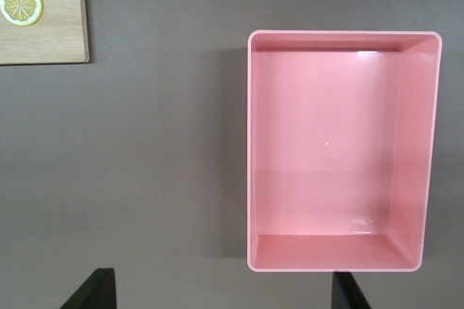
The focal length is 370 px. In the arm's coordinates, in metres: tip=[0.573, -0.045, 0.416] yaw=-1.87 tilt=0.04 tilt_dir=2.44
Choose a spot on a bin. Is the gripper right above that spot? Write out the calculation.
Bin: pixel (249, 152)
Going straight down, the gripper lands at: (245, 142)
Error right in the picture ≈ 0.007 m
Error up in the picture ≈ 0.002 m
Picture right, in the arm's axes = (cos(yaw), sin(yaw)) = (cos(-1.87), sin(-1.87)) = (-0.295, -0.956)
Picture up, in the arm's axes = (-sin(yaw), cos(yaw)) = (0.956, -0.295)
Move = error right × picture right + error up × picture up = 0.007 × (-0.295, -0.956) + 0.002 × (0.956, -0.295) = (0.000, -0.007) m
New position = tip + move = (0.573, -0.045) + (0.000, -0.007) = (0.573, -0.052) m
Distance to move = √(0.000² + (-0.007)²) = 0.007 m
Lined up (within 0.02 m)? 0.007 < 0.02, so yes
